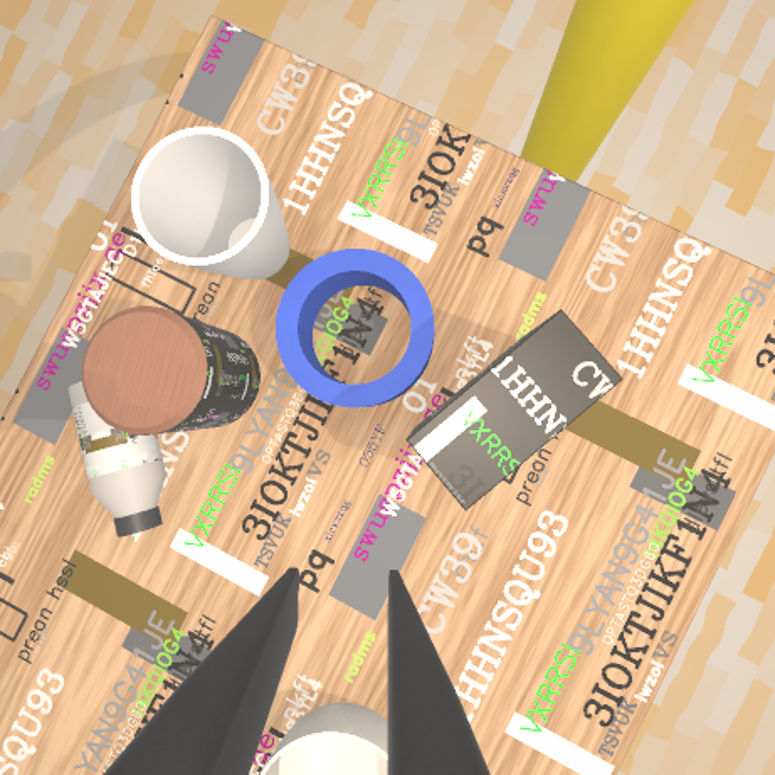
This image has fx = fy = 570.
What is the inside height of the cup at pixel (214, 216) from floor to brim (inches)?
4

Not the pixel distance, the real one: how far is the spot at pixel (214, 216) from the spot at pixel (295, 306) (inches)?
4

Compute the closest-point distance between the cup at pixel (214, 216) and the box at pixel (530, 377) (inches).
6

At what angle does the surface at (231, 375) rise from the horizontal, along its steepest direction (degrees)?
90

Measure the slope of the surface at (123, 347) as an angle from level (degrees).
0

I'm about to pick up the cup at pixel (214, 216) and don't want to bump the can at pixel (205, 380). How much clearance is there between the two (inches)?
1

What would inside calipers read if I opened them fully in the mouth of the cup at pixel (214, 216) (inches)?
3

